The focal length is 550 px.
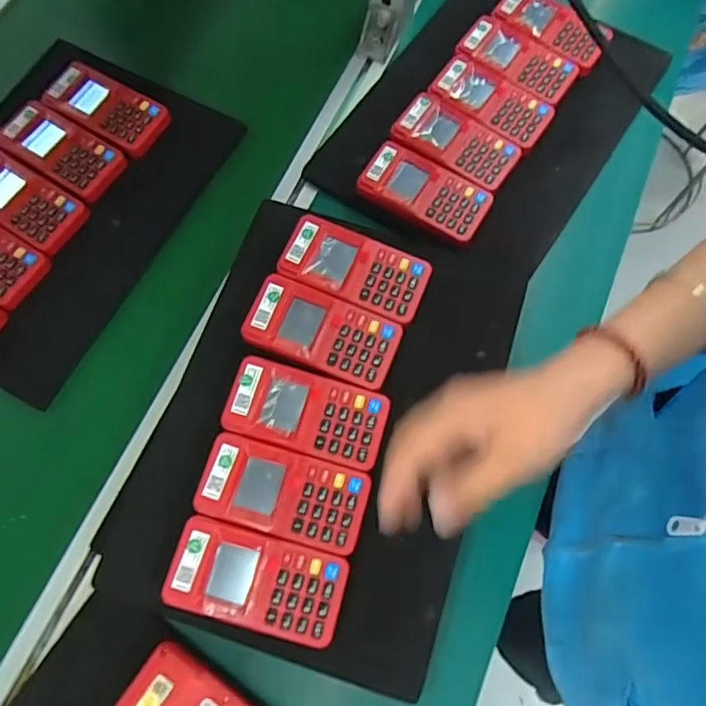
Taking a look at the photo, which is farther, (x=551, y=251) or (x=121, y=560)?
(x=551, y=251)

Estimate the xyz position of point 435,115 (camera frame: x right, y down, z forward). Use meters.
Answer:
(0.082, -0.236, 0.544)

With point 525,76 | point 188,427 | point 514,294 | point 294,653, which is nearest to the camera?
point 294,653

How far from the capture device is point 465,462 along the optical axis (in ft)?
1.056

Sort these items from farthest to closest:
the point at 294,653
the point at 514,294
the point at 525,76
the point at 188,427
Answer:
the point at 525,76
the point at 514,294
the point at 188,427
the point at 294,653

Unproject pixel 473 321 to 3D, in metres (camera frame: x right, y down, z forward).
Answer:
(0.102, -0.027, 0.466)

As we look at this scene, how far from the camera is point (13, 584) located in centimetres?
71.6

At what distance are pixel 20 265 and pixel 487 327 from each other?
0.426m

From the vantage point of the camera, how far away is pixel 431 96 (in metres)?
0.552

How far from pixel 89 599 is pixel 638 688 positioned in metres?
0.372

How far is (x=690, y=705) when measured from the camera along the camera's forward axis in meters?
0.273

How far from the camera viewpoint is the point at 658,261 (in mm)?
1358

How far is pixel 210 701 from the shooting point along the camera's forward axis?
0.390 m

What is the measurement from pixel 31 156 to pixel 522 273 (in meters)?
0.491

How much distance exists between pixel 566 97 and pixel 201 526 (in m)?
0.514

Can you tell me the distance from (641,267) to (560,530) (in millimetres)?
1065

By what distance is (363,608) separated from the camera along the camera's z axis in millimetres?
396

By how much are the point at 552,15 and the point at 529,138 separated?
0.145 metres

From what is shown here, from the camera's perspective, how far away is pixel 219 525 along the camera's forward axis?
1.299 ft

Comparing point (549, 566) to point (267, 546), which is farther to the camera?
point (549, 566)

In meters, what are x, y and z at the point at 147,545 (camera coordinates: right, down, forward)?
(-0.156, 0.146, 0.417)

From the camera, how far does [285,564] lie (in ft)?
1.290

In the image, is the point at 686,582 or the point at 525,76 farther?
the point at 525,76
